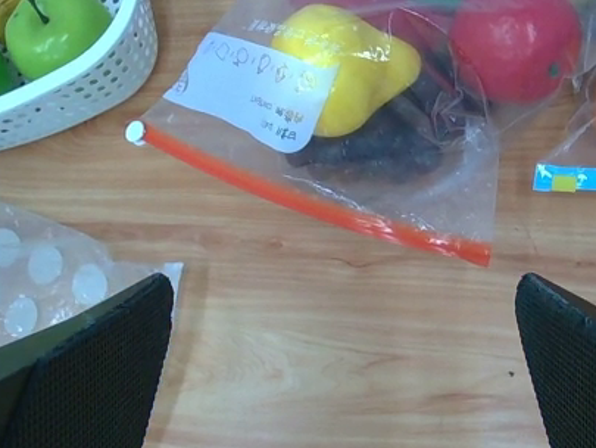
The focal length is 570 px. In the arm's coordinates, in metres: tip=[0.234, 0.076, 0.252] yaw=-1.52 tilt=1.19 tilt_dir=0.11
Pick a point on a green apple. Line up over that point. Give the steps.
Green apple: pixel (55, 24)
Where the gripper would land: (398, 359)
Offset right in the picture ~ -0.234 m
Offset up in the picture ~ 0.228 m
Picture right, in the arm's axes = (cos(yaw), sin(yaw)) = (cos(-1.52), sin(-1.52)) = (0.051, -0.999)
Picture up, in the arm's axes = (-sin(yaw), cos(yaw)) = (0.999, 0.051)
Move = offset right * picture right + offset up * picture up = -0.234 * (0.051, -0.999) + 0.228 * (0.999, 0.051) = (0.216, 0.245) m
Goal = tip + move = (0.234, 0.076) + (0.216, 0.245) = (0.450, 0.321) m
Distance to move = sqrt(0.216**2 + 0.245**2) = 0.327 m
Lined up to begin with (within 0.02 m)? 0.327 >= 0.02, so no
